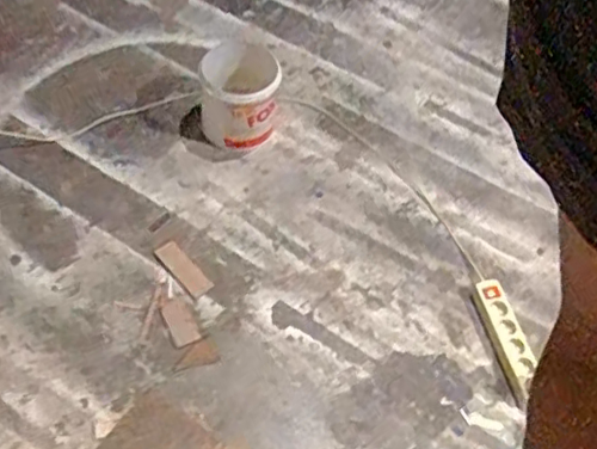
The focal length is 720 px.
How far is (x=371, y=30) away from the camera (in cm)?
214.5

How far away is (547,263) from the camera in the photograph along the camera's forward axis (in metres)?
1.661

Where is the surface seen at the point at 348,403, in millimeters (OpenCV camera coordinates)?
(100, 362, 1465)

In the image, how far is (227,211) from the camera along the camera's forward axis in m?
1.784

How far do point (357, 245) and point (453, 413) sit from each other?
0.451 metres

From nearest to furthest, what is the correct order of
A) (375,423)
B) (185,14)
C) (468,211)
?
(375,423) < (468,211) < (185,14)

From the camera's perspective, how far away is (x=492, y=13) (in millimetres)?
2199

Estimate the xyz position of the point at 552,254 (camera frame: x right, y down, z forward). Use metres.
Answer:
(0.584, 0.070, 1.680)

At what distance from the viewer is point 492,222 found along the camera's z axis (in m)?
1.733

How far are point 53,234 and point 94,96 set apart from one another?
1.779 feet

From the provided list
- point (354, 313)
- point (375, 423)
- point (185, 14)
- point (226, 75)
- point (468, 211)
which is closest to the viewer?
point (375, 423)

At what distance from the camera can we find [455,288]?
5.313 ft

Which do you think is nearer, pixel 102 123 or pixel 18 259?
pixel 18 259

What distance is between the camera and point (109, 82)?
223.5cm

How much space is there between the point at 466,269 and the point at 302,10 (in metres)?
1.040

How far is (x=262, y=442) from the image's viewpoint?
1.421 meters

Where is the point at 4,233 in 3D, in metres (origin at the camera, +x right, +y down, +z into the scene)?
(-0.752, 0.023, 1.836)

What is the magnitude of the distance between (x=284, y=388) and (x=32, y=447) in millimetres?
507

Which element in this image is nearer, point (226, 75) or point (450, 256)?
point (450, 256)

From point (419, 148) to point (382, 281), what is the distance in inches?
16.78

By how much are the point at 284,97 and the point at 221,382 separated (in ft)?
2.770

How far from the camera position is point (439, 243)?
1.708 meters
